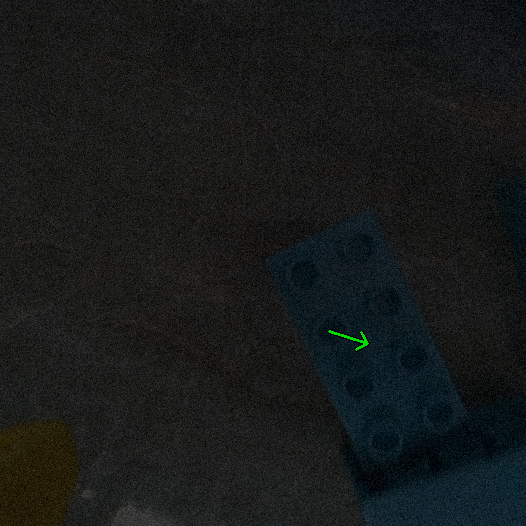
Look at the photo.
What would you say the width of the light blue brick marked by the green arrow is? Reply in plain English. 3.1 cm, roughly.
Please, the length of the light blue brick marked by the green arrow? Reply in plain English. around 6.4 cm
